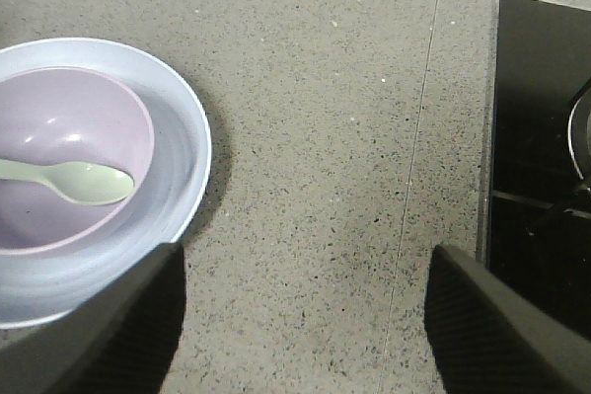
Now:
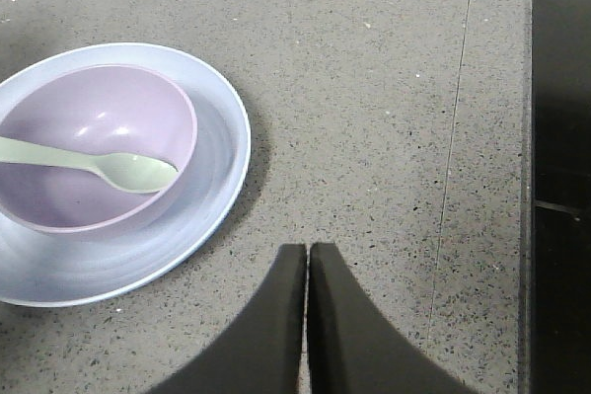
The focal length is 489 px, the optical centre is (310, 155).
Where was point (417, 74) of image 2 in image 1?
[383, 79]
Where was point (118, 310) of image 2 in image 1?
hidden
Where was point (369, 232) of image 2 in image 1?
[330, 244]
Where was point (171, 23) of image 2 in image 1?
[128, 12]
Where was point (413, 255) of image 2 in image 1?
[373, 268]
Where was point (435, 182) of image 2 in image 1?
[396, 193]
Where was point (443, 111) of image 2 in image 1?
[407, 118]
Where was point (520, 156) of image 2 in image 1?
[479, 167]
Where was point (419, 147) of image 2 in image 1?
[382, 156]
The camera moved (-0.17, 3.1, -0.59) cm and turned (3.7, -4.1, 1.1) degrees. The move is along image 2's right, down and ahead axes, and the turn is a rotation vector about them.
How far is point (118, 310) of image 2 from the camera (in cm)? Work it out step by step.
Match in image 1: hidden, so can't triangulate
Depth by eye ≈ 31.6 cm
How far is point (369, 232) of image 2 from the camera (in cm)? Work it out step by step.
Match in image 1: (330, 244)
Lens distortion: small
Without the rotation = (330, 244) rotated by (-3.7, 4.1, -1.1) degrees = (368, 277)
Parallax in y = 277 - 232 = 45 px
Pixels from centre = 277 - 155 = 122 px
Depth = (focal length * move down - pixels from centre * move ahead) / parallax = (489 * 3.1 - 122 * (-0.59)) / 45 = (1515.9 - (-71.98)) / 45 = 1587.88 / 45 = 35.3 cm
